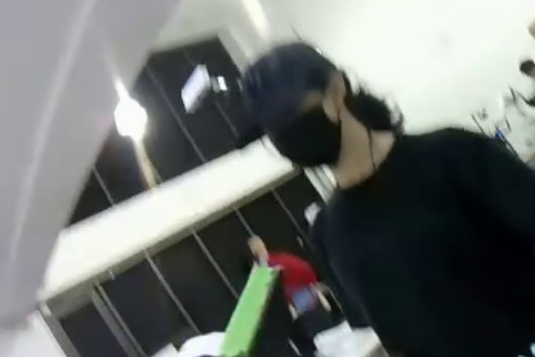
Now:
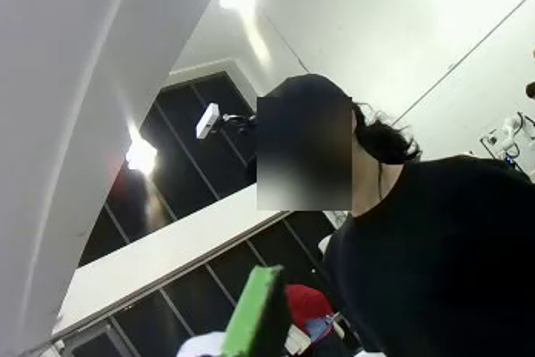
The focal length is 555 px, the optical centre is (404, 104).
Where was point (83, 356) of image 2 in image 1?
[69, 323]
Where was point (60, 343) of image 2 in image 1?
[45, 310]
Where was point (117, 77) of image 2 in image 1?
[106, 39]
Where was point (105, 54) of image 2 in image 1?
[94, 15]
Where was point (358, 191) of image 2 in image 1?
[348, 164]
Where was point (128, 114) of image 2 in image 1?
[116, 76]
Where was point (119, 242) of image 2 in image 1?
[105, 206]
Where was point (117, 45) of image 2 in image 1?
[107, 6]
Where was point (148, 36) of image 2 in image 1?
out of view
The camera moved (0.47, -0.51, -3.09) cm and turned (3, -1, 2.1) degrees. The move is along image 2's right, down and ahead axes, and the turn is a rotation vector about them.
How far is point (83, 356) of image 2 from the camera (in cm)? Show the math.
Match in image 1: (69, 323)
Lens distortion: too large to triangulate
Depth ≈ 524.7 cm
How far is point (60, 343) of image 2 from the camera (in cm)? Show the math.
Match in image 1: (45, 310)
Lens distortion: too large to triangulate
Depth ≈ 504.1 cm
